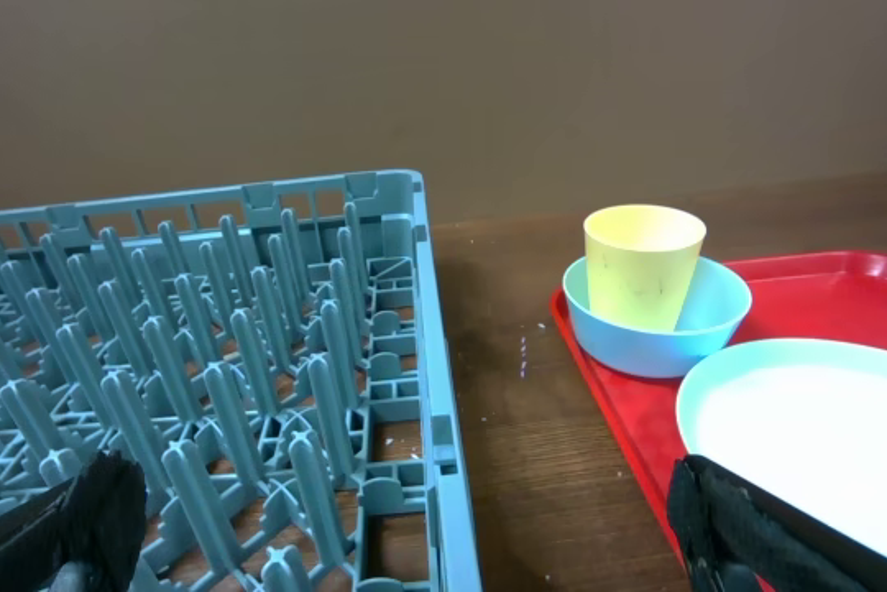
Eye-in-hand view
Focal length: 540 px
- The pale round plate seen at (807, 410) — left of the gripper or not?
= no
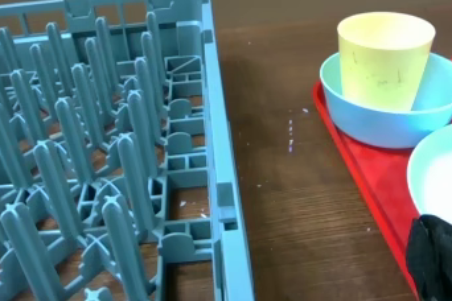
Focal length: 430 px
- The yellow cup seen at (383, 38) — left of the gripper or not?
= no
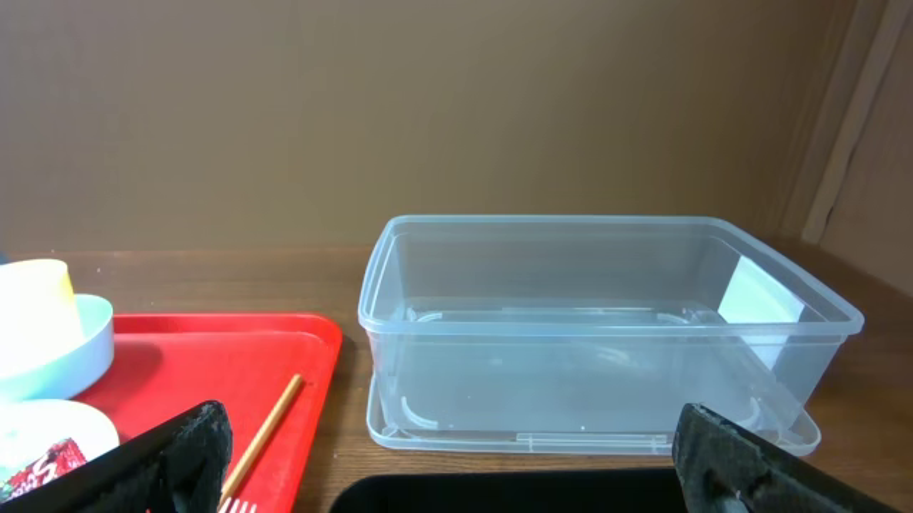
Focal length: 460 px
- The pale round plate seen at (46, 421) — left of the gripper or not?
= yes
